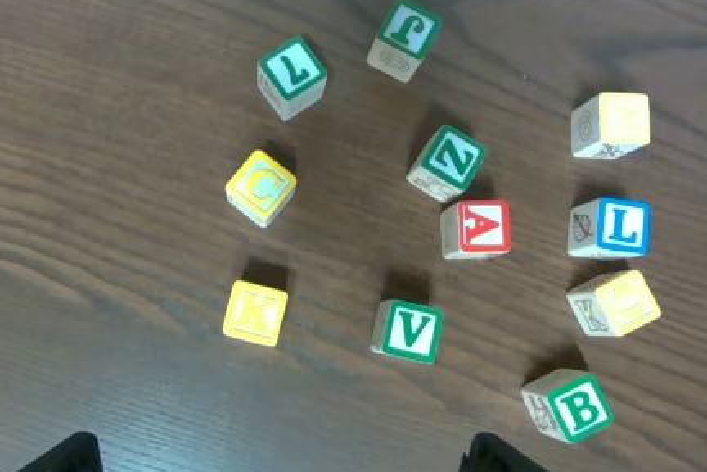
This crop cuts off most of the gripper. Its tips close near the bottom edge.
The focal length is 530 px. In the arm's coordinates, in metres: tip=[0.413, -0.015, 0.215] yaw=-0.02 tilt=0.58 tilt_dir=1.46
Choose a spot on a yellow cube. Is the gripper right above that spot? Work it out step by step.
Yellow cube: pixel (254, 308)
Spot straight below the gripper: (253, 377)
Gap right in the image ~ -0.001 m
Gap up in the image ~ 0.038 m
Image right, in the arm's axes = (cos(yaw), sin(yaw)) = (cos(-0.02), sin(-0.02)) = (1.000, -0.020)
Image up, in the arm's axes = (-sin(yaw), cos(yaw)) = (0.020, 1.000)
Move = gap right * image right + gap up * image up = -0.001 * (1.000, -0.020) + 0.038 * (0.020, 1.000) = (0.000, 0.038) m
Target = tip + move = (0.413, -0.015) + (0.000, 0.038) = (0.413, 0.023) m
Distance to move = sqrt(0.000**2 + 0.038**2) = 0.038 m
Lined up (within 0.02 m)? 0.038 >= 0.02, so no
